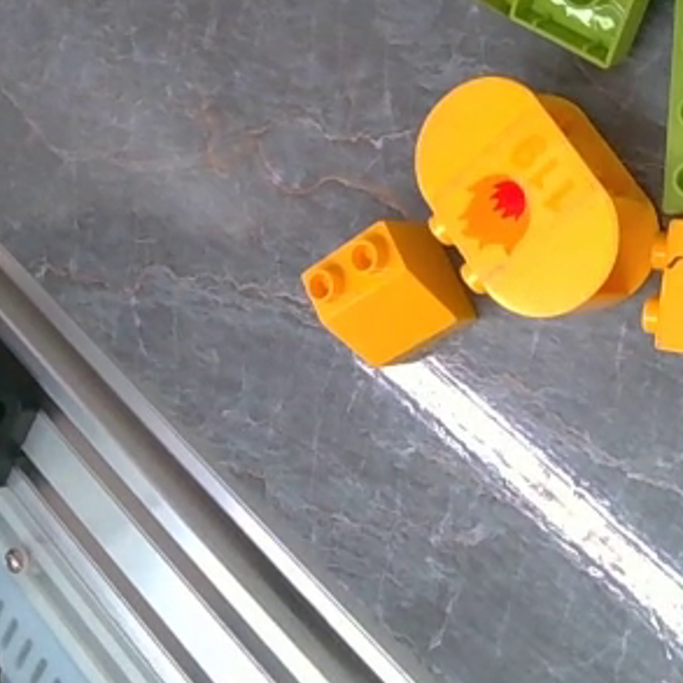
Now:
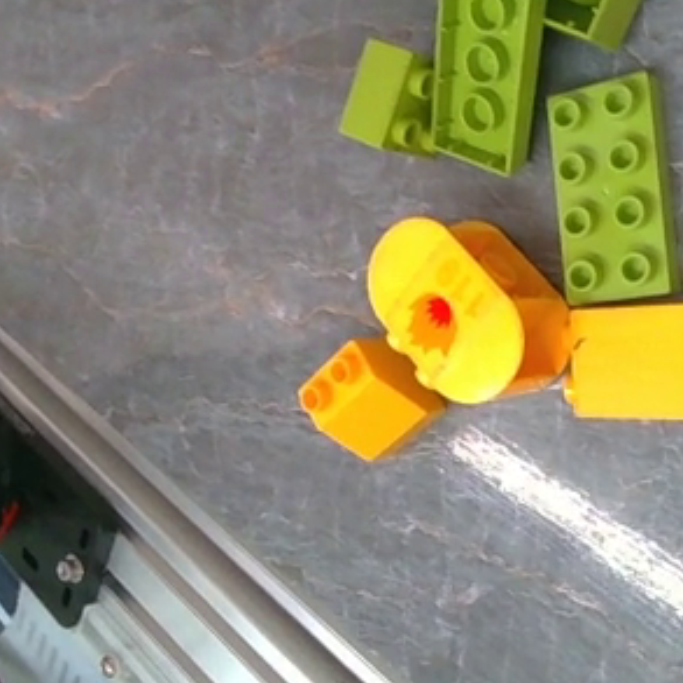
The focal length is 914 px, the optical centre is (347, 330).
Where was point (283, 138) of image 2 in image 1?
out of view
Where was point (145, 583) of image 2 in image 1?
[68, 472]
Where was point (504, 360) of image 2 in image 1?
[587, 268]
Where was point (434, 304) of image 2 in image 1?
[503, 188]
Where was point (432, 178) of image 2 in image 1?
[500, 36]
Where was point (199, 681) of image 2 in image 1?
[123, 590]
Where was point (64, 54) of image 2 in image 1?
out of view
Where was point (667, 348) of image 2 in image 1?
out of view
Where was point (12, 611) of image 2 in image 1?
out of view
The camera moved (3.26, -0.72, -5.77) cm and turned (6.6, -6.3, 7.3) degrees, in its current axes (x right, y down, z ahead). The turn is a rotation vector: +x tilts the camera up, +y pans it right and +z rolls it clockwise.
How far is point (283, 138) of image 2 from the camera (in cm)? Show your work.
Same point in image 1: out of view, so can't triangulate
Estimated depth ≈ 35.9 cm
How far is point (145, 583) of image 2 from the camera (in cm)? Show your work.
Same point in image 1: (68, 472)
Lens distortion: small
Corrected for the turn = (68, 472) rotated by (-6.6, 6.3, -7.3) degrees = (195, 605)
Shift in x = 195 - 145 = 50 px
Pixels from centre = 195 - 347 = -152 px
Depth = (focal length · move right - pixels from centre · move ahead) / shift = (914 · 3.26 - (-152) · (-5.77)) / 50 = (2979.64 - 877.04) / 50 = 2102.6 / 50 = 42.1 cm
